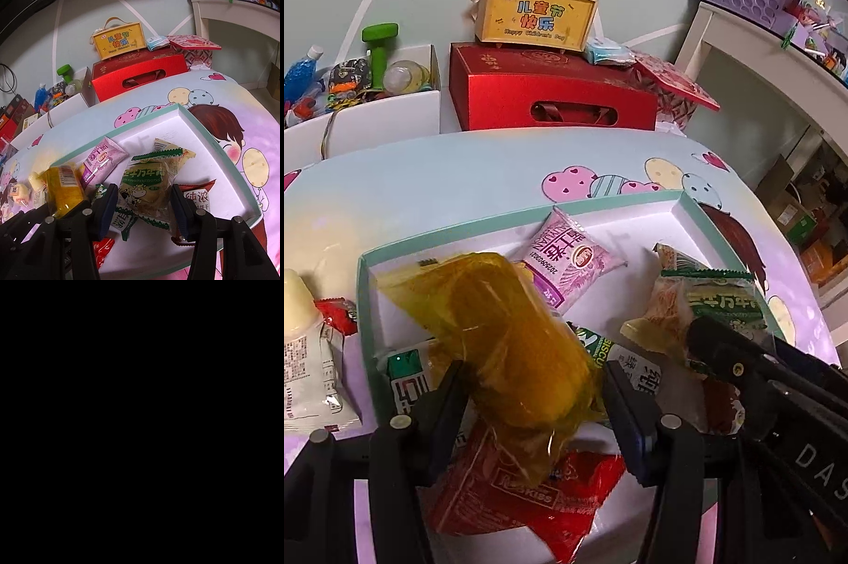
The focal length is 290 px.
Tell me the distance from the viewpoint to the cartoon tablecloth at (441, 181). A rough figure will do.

About 9 in.

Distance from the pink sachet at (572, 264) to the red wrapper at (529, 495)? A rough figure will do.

About 5 in.

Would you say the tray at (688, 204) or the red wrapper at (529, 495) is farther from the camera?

The tray.

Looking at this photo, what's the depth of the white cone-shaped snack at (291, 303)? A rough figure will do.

About 5 in.

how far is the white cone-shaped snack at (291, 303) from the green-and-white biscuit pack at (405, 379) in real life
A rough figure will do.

About 4 in.

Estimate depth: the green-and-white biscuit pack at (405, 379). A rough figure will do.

About 5 in.

